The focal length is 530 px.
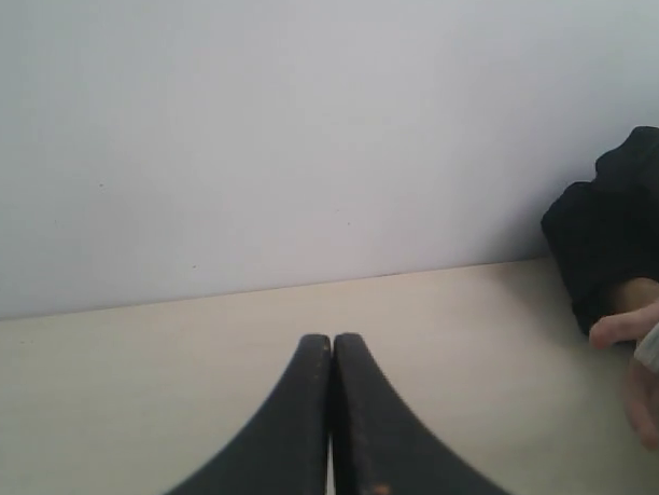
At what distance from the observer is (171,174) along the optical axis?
2.128 ft

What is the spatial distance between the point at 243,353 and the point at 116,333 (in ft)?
0.549

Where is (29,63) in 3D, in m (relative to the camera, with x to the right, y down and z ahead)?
(-0.330, -0.203, 0.582)

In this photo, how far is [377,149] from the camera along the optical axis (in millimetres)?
664

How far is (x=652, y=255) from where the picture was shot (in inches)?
20.78

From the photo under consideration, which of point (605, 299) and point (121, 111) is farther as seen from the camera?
point (121, 111)

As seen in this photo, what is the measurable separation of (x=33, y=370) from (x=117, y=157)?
0.251 metres

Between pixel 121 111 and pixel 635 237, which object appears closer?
pixel 635 237

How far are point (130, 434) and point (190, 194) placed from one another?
0.297m

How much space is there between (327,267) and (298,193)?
113 mm

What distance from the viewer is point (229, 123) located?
24.91 inches

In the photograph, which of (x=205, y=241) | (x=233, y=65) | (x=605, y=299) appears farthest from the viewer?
(x=205, y=241)

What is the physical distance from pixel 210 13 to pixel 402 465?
23.84 inches

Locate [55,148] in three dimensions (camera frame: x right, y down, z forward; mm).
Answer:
(-320, -116, 621)

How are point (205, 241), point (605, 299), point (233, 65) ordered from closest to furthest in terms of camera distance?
point (605, 299), point (233, 65), point (205, 241)

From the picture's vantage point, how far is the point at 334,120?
2.114 feet

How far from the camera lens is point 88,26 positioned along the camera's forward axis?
57.5 centimetres

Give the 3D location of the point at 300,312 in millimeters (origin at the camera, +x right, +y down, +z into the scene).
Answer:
(-35, 78, 649)

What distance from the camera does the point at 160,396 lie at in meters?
0.516

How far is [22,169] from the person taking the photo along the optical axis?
0.626m

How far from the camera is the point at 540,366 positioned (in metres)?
0.523

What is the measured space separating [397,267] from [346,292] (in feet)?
0.298
